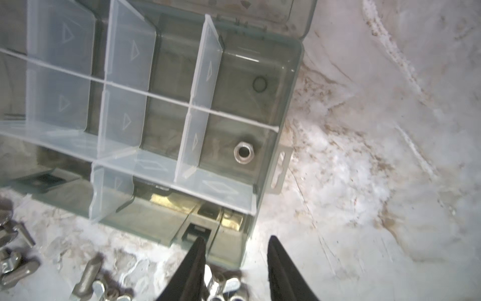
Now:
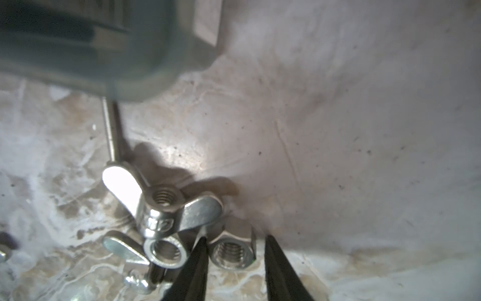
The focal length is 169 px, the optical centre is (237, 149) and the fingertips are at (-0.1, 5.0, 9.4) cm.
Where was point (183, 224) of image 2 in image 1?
[224, 290]
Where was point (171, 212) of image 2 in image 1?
[222, 284]
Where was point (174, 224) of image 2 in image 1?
[222, 289]
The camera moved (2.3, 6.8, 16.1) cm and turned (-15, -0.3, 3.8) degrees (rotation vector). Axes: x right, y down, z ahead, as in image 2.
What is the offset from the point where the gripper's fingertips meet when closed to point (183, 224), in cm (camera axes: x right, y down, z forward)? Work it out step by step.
Match in image 1: (224, 290)
Lens distortion: small
Without the rotation = (224, 290) rotated by (15, 0.3, -3.8) degrees = (233, 228)
Parallax in x = 233 − 183 = 50 px
Pixels from centre = 233 − 237 = -4 px
Depth = (focal length × move right − pixels from centre × move ahead) ÷ parallax = (169 × 2.3 − (-4) × 16.1) ÷ 50 = (388.7 − (-64.4)) ÷ 50 = 453.1 ÷ 50 = 9.1 cm
Right of the camera ≈ -2.9 cm
Down from the camera ≈ 3.8 cm
From the fingertips = (right, down, depth) − fingertips = (-2.9, 3.8, 9.1) − (-0.1, 5.0, 9.4) = (-2.8, -1.2, -0.3) cm
Would closing now pinch that exact spot? maybe
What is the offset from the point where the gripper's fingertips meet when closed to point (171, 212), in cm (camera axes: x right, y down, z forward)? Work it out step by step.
Match in image 1: (222, 284)
Lens distortion: small
Without the rotation = (222, 284) rotated by (15, 0.3, -3.8) degrees = (231, 223)
Parallax in x = 231 − 171 = 60 px
Pixels from centre = 231 − 237 = -6 px
Depth = (focal length × move right − pixels from centre × move ahead) ÷ parallax = (169 × 2.3 − (-6) × 16.1) ÷ 60 = (388.7 − (-96.6)) ÷ 60 = 485.3 ÷ 60 = 8.1 cm
Right of the camera ≈ -3.1 cm
Down from the camera ≈ 2.8 cm
From the fingertips = (right, down, depth) − fingertips = (-3.1, 2.8, 8.1) − (-0.1, 5.0, 9.4) = (-3.0, -2.2, -1.3) cm
Would closing now pinch that exact spot? no
